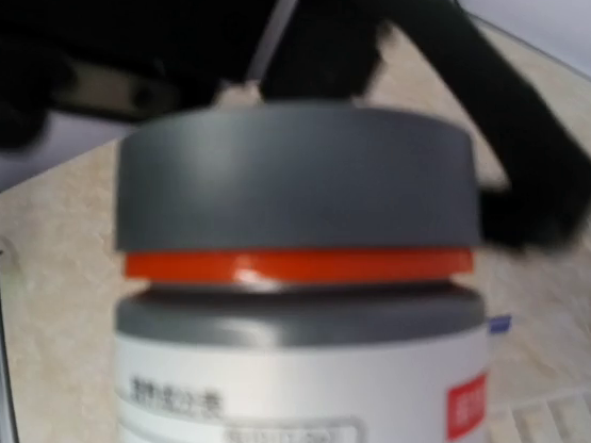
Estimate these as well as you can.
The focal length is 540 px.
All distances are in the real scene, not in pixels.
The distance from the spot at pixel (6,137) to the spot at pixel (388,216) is 6.6 centimeters.
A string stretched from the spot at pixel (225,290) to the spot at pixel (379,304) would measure 1.5 centimeters.
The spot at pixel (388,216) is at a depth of 5.3 centimeters.
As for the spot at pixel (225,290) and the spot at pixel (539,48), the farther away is the spot at pixel (539,48).
